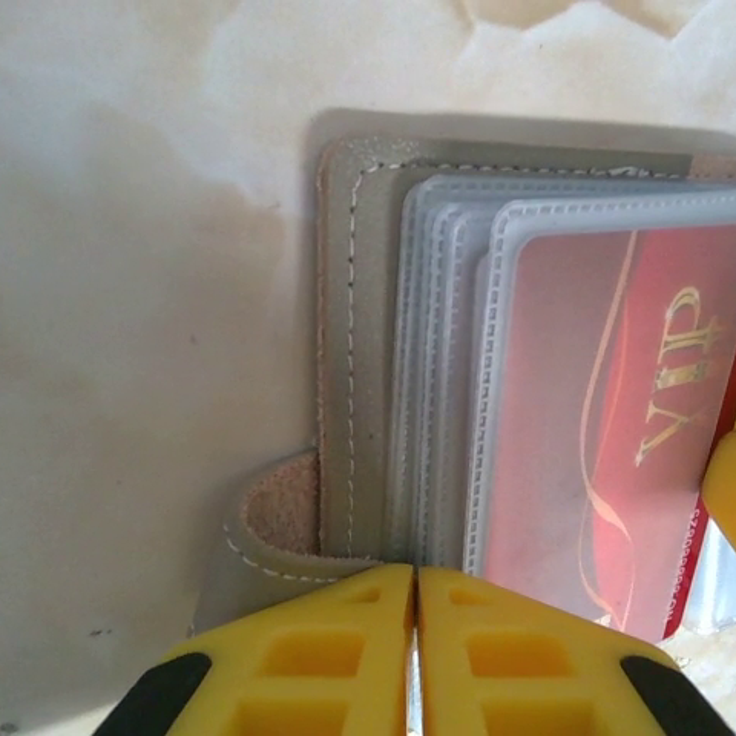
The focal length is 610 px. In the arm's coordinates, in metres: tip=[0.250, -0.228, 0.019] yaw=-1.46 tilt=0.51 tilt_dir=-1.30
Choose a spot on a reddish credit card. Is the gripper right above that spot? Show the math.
Reddish credit card: pixel (627, 321)
Going straight down, the gripper lands at: (396, 566)
Error right in the picture: about 0.030 m
Error up in the picture: about 0.042 m
Picture right, in the arm's axes = (cos(yaw), sin(yaw)) = (cos(-1.46), sin(-1.46)) = (0.111, -0.994)
Picture up, in the arm's axes = (-sin(yaw), cos(yaw)) = (0.994, 0.111)
Move = error right * picture right + error up * picture up = 0.030 * (0.111, -0.994) + 0.042 * (0.994, 0.111) = (0.045, -0.025) m
Goal = tip + move = (0.250, -0.228) + (0.045, -0.025) = (0.295, -0.253) m
Distance to move = sqrt(0.045^2 + (-0.025)^2) = 0.051 m
Lined up (within 0.02 m)? 0.051 >= 0.02, so no
